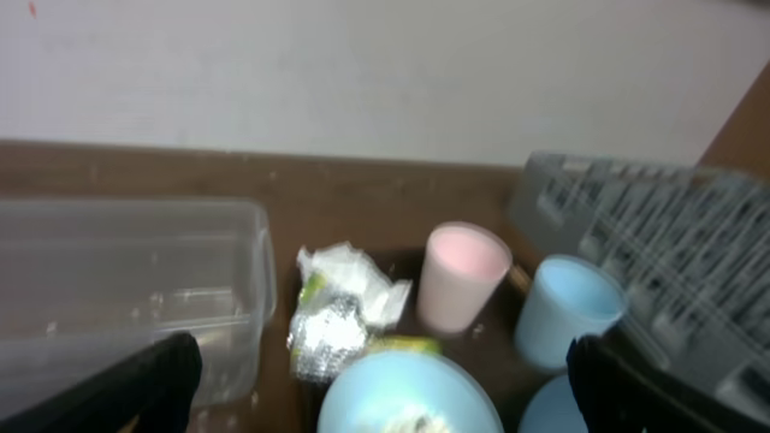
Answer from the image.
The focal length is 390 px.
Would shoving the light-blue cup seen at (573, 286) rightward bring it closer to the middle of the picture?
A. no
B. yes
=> A.
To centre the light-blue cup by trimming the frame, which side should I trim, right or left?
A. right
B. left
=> B.
